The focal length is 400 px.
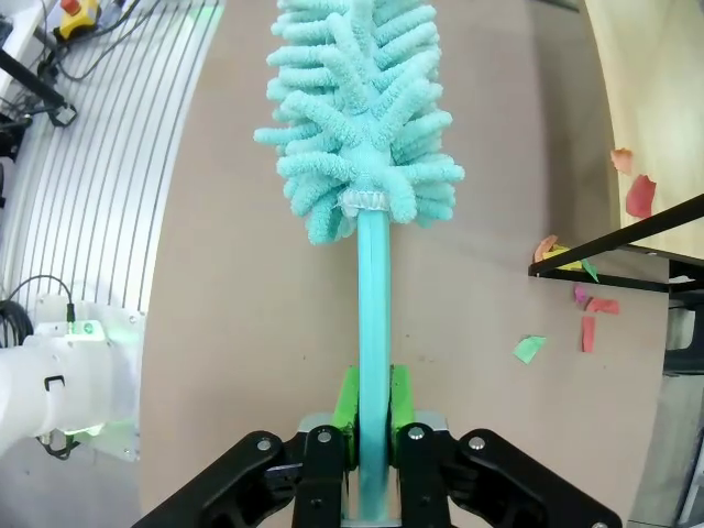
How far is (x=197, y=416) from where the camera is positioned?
0.403 meters

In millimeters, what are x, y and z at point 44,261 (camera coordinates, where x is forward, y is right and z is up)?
(607, -557, 26)

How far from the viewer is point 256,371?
1.298 ft

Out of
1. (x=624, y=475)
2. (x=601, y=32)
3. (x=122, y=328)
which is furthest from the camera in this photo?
(x=122, y=328)

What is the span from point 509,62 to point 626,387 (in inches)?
14.58

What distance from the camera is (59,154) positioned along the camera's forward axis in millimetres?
607

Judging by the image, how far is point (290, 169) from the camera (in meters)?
0.128

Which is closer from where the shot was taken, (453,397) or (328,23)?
(328,23)

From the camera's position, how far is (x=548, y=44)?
375 millimetres

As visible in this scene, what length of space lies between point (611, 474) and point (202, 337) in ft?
1.508

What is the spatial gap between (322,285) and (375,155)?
277 mm

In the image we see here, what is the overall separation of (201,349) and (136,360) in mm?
214

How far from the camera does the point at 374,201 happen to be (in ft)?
0.393

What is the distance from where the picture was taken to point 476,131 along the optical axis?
0.380 m

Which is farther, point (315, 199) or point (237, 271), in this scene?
point (237, 271)

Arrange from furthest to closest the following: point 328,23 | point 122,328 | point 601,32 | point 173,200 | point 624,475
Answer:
point 122,328
point 173,200
point 624,475
point 601,32
point 328,23

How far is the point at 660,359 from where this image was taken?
0.317m

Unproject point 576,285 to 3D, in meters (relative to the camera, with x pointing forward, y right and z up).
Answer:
(0.345, 0.227, -0.010)

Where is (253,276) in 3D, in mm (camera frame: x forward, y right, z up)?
(408, -92, -1)

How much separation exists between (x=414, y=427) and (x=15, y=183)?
86.1cm

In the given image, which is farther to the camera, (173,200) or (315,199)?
(173,200)

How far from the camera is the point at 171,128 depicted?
0.586 metres

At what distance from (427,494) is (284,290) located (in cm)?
33.0
